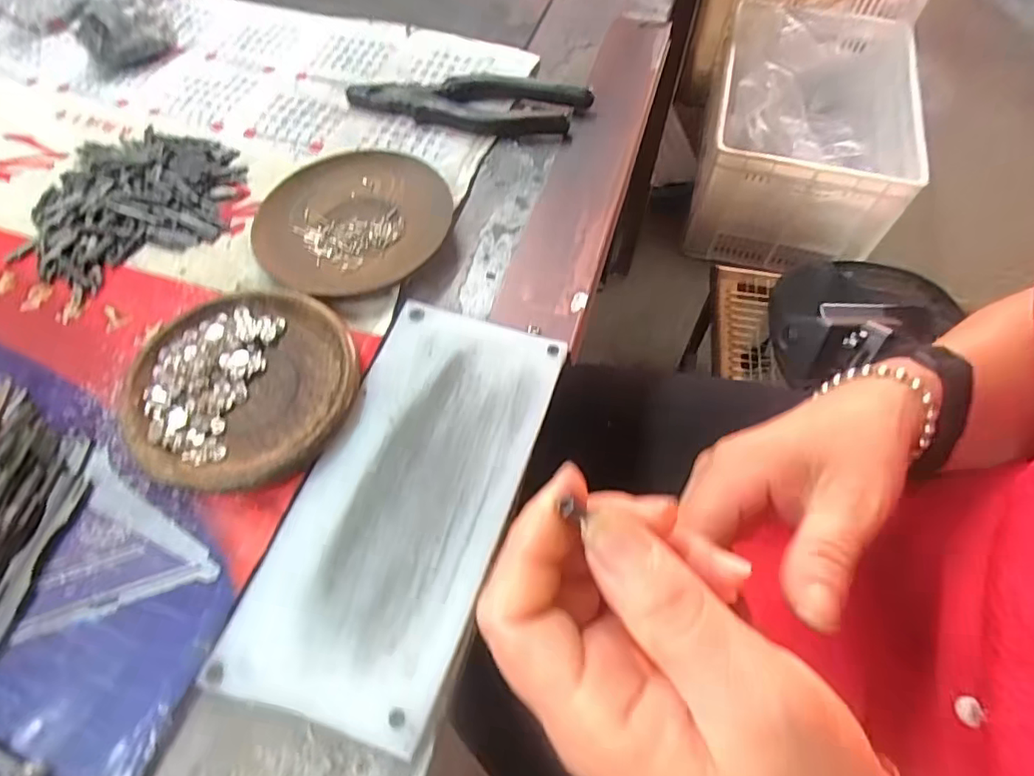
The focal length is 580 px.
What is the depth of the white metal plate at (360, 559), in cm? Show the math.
Edge pixels: (470, 318), (307, 720)
True span across the view ≈ 20.2 cm
Apparent span = √((470 - 307)² + (720 - 318)²) = 434 px
Distance from the camera = focal length · true span / apparent span = 580 · 20.2 / 434 = 27.0 cm
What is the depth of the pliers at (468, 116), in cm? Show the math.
Edge pixels: (347, 87), (585, 112)
True span across the view ≈ 16.9 cm
Apparent span = √((585 - 347)² + (112 - 87)²) = 239 px
Distance from the camera = focal length · true span / apparent span = 580 · 16.9 / 239 = 41.0 cm
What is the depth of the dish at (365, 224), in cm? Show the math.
Edge pixels: (252, 223), (452, 223)
True span across the view ≈ 12.2 cm
Apparent span = 452 - 252 = 200 px
Distance from the camera = focal length · true span / apparent span = 580 · 12.2 / 200 = 35.4 cm
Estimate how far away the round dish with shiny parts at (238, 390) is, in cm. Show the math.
Edge pixels: (119, 390), (359, 390)
True span across the view ≈ 12.2 cm
Apparent span = 359 - 119 = 240 px
Distance from the camera = focal length · true span / apparent span = 580 · 12.2 / 240 = 29.5 cm
